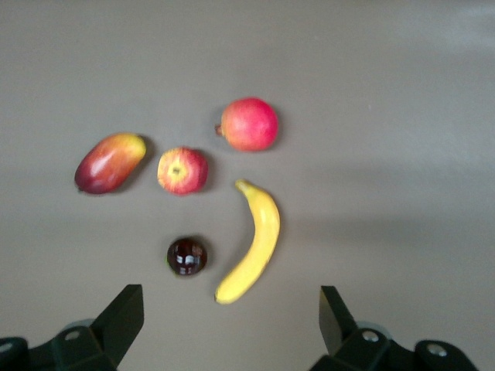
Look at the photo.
1. How wide must the gripper open to fit around the pinkish-red round fruit seen at (249, 123) (cm)? Number only.
7.8
2. Quick one: is the red-yellow mango under 10 cm wide? Write 1 for yes and 0 for no.
1
3. Let me know the depth of the red-yellow mango. In cm, please. Number only.
42.8
4. The dark glossy round fruit seen at (187, 256) and the red-yellow mango seen at (109, 161): distance (cm)? Number only.
17.7
5. Planning a pinch grasp on the apple: how wide is it (cm)? Number only.
6.9
6. Give the true size of the red-yellow mango along its longest axis. In cm, please. Number only.
11.9
